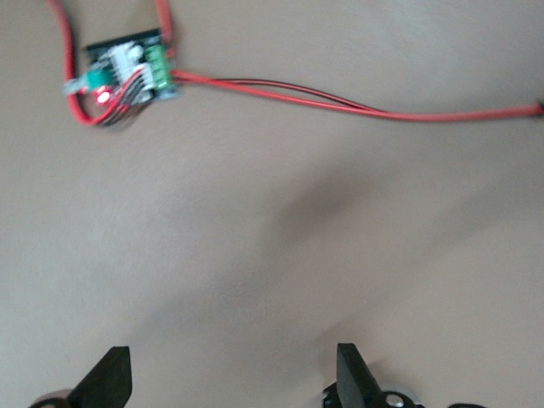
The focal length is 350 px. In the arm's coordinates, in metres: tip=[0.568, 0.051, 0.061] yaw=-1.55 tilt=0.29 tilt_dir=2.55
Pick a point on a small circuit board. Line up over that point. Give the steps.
Small circuit board: pixel (115, 59)
Spot straight below the gripper: (260, 280)
Gap right in the picture ≈ -0.075 m
Gap up in the picture ≈ 0.136 m
Picture right, in the arm's axes = (cos(yaw), sin(yaw)) = (cos(-1.55), sin(-1.55)) = (0.021, -1.000)
Picture up, in the arm's axes = (-sin(yaw), cos(yaw)) = (1.000, 0.021)
Move = gap right × picture right + gap up × picture up = -0.075 × (0.021, -1.000) + 0.136 × (1.000, 0.021) = (0.134, 0.078) m
Target = tip + move = (0.568, 0.051) + (0.134, 0.078) = (0.702, 0.129) m
Length of the move = √(0.134² + 0.078²) = 0.155 m
Lined up to begin with (within 0.02 m)? 0.155 ≥ 0.02, so no
